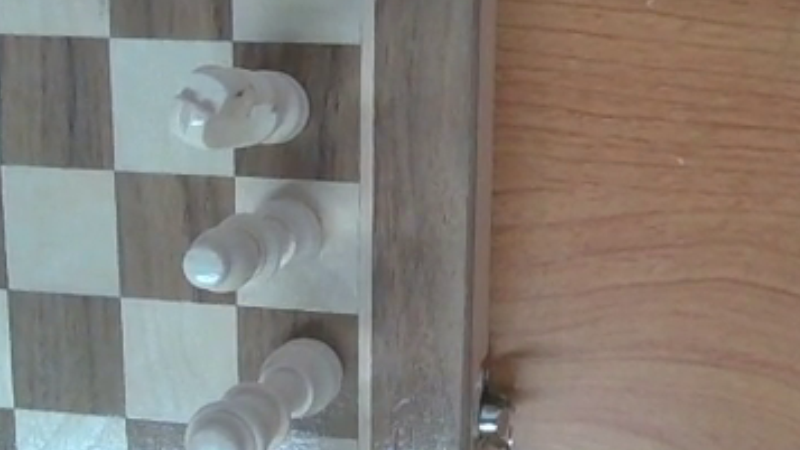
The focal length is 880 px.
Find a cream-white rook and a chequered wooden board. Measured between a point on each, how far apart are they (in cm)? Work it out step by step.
Cream-white rook: at (234, 433), depth: about 16.0 cm
Chequered wooden board: at (50, 14), depth: about 20.0 cm
Gap across the image: about 10.4 cm
Depth gap = 20.0 - 16.0 = 4.0 cm
Distance = sqrt(gap across the image^2 + depth gap^2) = sqrt(10.4^2 + 4.0^2) = 11.1 cm
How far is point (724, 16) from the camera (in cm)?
20.5
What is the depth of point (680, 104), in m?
0.21
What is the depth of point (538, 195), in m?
0.22
